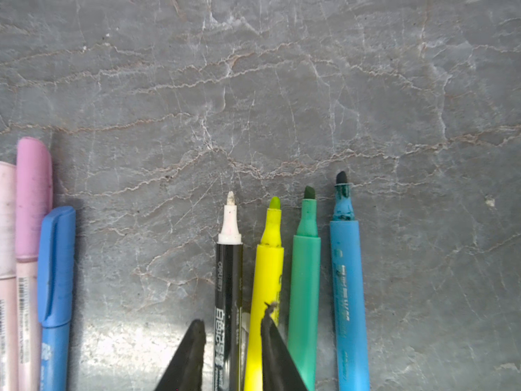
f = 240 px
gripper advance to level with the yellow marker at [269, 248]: 0.04m
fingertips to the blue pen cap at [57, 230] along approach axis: 0.04m
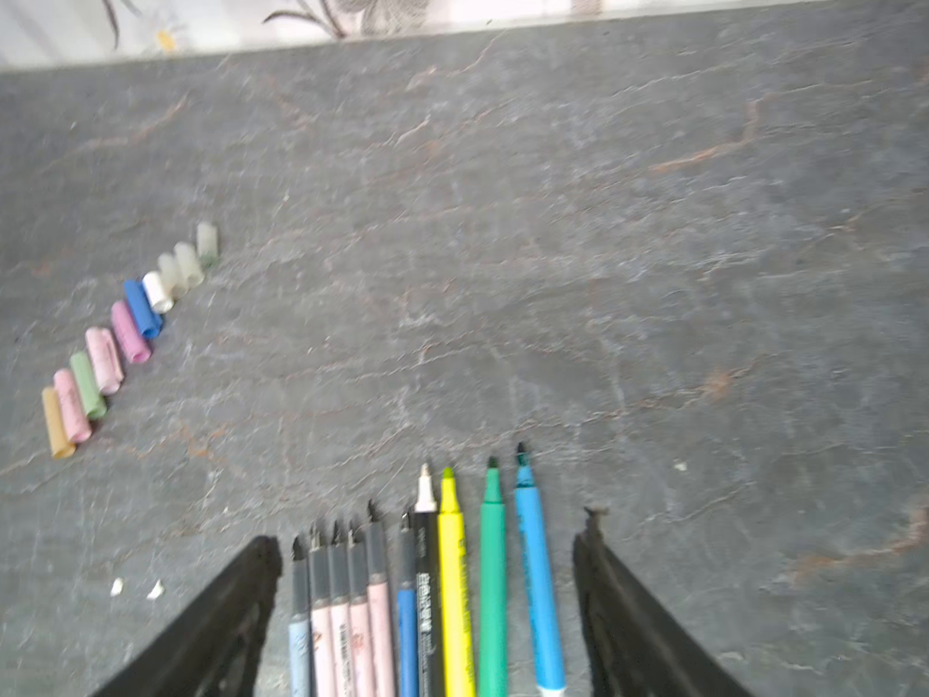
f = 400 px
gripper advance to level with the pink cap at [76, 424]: 0.18m
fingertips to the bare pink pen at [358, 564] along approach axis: 0.10m
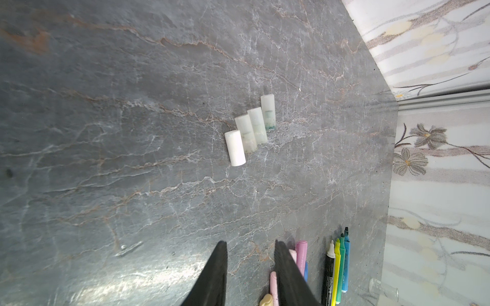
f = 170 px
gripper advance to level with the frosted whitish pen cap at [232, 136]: 0.09m
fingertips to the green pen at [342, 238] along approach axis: 0.17m
